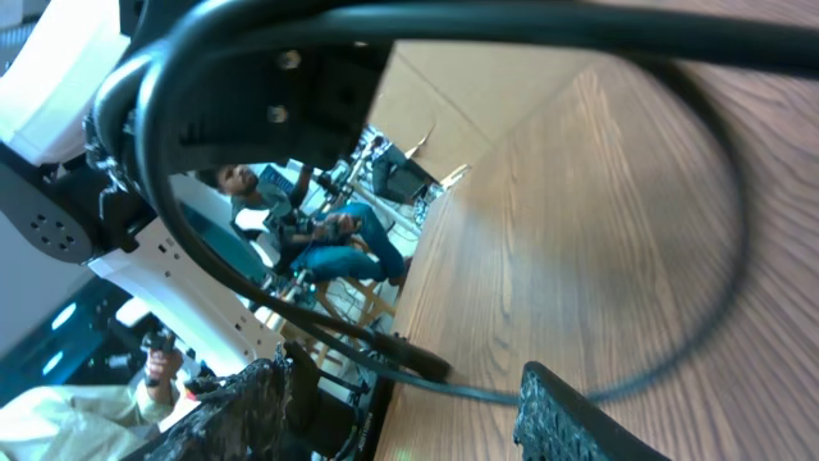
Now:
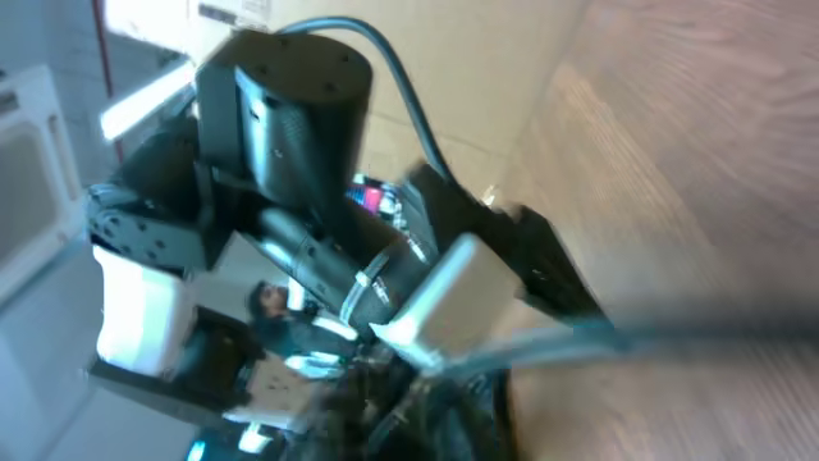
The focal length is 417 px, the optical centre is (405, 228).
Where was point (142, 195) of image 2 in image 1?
moved
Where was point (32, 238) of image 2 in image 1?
out of view
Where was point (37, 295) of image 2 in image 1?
out of view
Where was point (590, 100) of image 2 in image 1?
[602, 115]
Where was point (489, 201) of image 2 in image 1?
[455, 179]
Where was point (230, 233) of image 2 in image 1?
moved
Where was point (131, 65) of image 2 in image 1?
out of view
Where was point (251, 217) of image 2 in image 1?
moved
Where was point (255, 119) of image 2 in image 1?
moved
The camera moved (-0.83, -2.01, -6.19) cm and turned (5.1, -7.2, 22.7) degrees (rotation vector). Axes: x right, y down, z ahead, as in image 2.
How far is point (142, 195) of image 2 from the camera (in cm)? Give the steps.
Match in image 1: it moved, so can't triangulate
Depth by eye ≈ 20.7 cm
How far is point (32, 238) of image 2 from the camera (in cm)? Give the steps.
Match in image 1: out of view, so can't triangulate
Depth by eye ≈ 286.4 cm
